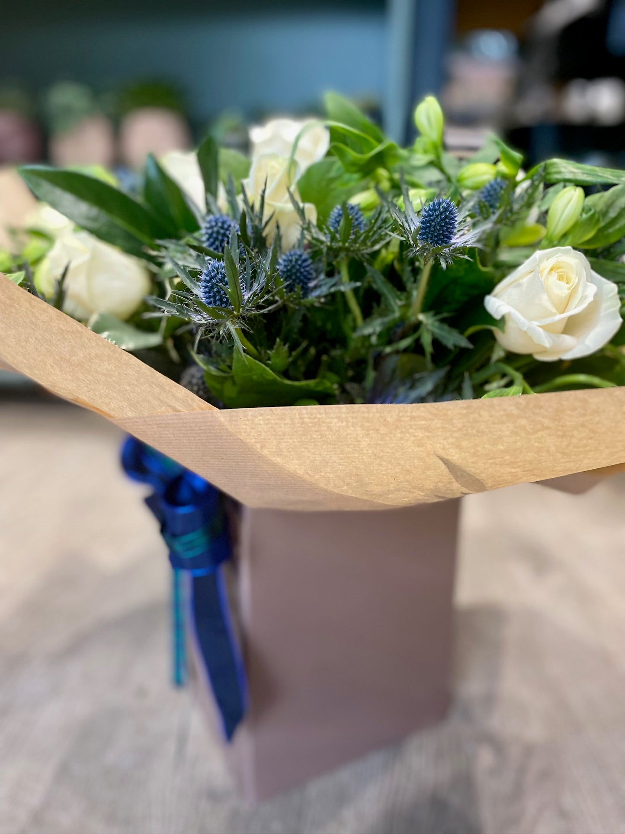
longest extent of the blue ribbon at 202,570 (millimetres): 187
width (the lily bud at 564,212) (millimetres): 15
the white rose at 93,276 width estimate (millimetres): 64
direct distance the lily bud at 564,212–the white rose at 93,276 (millimetres): 263
true distance the sea holly flower at 436,229 to the green leaf at 97,207 (millimetres): 223
true width of the green leaf at 97,207 (millimetres): 29
